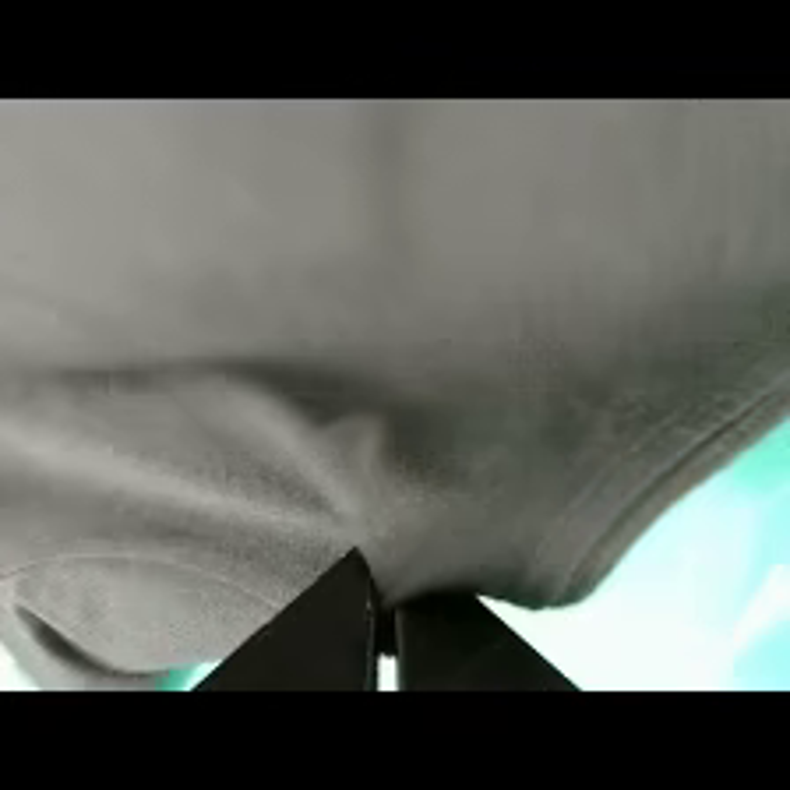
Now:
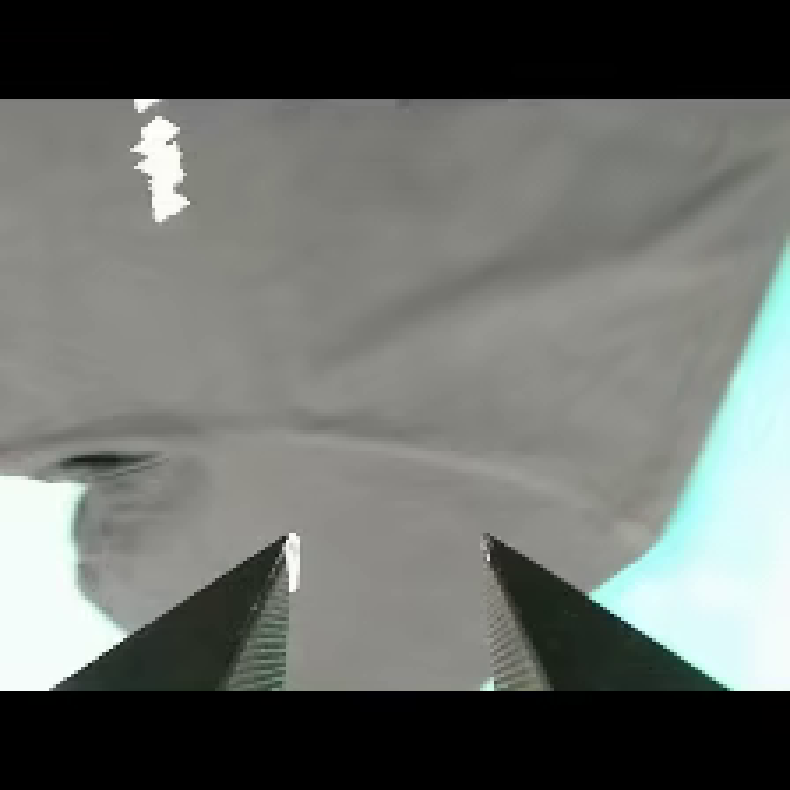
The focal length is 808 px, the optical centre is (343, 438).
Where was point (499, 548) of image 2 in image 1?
on the gripper
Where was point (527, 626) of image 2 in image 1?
on the gripper
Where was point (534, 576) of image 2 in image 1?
on the gripper
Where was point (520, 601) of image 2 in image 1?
on the gripper
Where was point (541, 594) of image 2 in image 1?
on the gripper
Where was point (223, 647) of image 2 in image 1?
on the gripper
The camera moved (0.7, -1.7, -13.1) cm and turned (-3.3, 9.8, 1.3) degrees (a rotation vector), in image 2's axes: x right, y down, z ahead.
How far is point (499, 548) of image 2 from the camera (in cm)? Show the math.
Match in image 1: it moves with the camera, so can't triangulate
Estimated depth ≈ 15.7 cm
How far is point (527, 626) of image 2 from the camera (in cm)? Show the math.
Match in image 1: it moves with the camera, so can't triangulate
Estimated depth ≈ 12.6 cm
